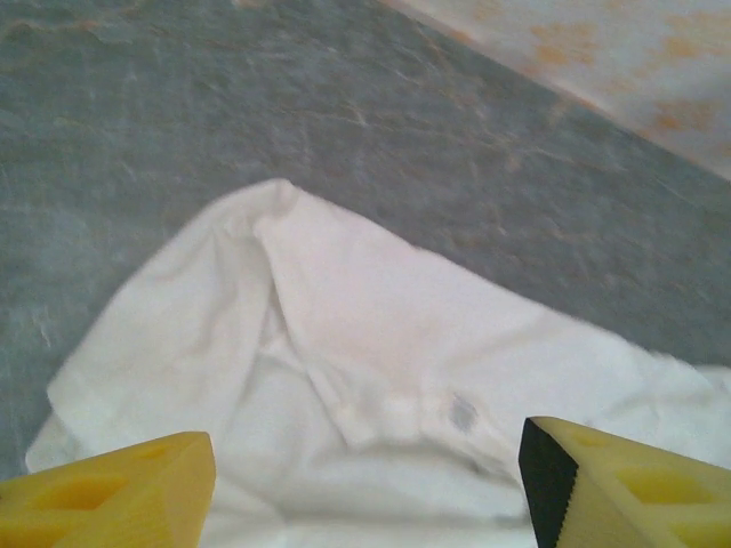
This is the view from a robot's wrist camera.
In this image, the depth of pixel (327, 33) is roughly three hundred thirty-two millimetres.
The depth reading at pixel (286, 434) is two hundred ninety millimetres.
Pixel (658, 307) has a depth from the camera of four hundred eighteen millimetres.
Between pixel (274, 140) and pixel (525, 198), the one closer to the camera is pixel (274, 140).
